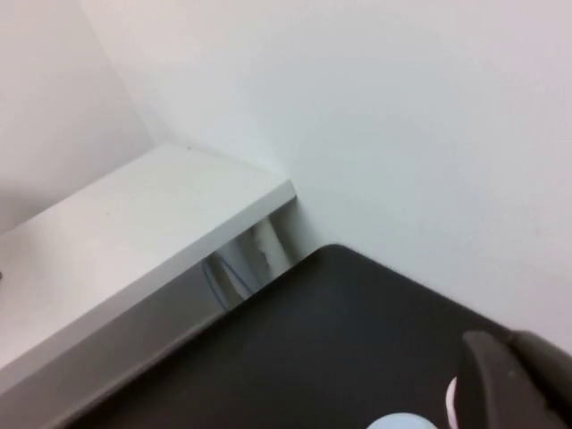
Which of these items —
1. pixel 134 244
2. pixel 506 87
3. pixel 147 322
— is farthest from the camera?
pixel 147 322

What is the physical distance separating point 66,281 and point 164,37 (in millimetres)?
449

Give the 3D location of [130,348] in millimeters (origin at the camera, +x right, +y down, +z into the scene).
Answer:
(-442, 377, 1618)

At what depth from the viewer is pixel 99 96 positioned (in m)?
1.429

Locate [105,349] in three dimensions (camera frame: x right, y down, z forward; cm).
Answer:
(-50.6, 36.9, 157.7)

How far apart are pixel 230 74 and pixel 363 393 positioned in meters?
0.486

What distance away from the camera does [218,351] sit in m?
0.742

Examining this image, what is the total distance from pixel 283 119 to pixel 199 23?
20.3 centimetres

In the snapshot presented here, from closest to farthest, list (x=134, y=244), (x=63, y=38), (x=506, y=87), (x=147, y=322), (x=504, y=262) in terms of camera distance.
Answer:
(x=506, y=87)
(x=504, y=262)
(x=134, y=244)
(x=63, y=38)
(x=147, y=322)

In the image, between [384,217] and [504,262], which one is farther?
[384,217]

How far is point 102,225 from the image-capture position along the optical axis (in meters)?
1.045

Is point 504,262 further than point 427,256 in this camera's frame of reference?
No

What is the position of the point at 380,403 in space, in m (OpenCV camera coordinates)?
(0.106, 0.192, 0.573)

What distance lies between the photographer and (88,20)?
1.370m

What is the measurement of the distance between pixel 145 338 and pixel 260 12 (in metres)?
1.230

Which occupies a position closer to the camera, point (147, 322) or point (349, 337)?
point (349, 337)

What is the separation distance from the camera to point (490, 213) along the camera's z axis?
1.554 ft

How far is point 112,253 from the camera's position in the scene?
0.921 m

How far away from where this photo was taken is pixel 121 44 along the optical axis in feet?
3.931

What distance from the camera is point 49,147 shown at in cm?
139.9

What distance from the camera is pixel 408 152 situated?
1.726 ft

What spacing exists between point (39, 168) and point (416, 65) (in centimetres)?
119.9

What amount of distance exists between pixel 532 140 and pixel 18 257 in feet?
3.169
